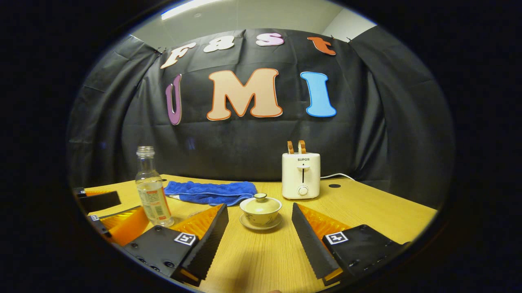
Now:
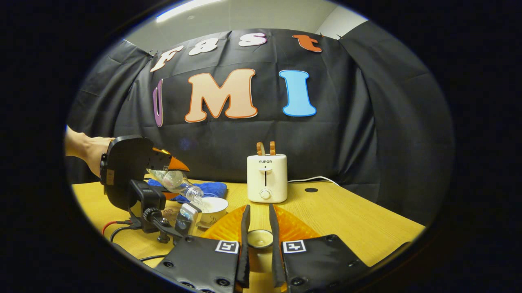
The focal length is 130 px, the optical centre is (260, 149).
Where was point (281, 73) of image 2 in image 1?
[302, 74]
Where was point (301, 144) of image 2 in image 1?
[323, 143]
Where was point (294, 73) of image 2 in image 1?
[314, 75]
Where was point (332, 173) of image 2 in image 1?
[349, 170]
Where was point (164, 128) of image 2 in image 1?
[181, 126]
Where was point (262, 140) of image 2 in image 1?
[289, 139]
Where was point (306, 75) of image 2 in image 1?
[325, 77]
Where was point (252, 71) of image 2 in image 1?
[275, 71]
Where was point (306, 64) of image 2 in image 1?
[323, 66]
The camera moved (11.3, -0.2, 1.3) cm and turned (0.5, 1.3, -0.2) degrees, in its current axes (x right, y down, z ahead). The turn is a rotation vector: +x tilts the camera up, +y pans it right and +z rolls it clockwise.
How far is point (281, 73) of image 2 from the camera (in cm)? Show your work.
Match in image 1: (302, 74)
Lens distortion: too large to triangulate
Estimated depth ~ 60.2 cm
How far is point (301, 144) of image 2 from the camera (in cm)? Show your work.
Match in image 1: (323, 143)
Lens distortion: too large to triangulate
Estimated depth ~ 60.9 cm
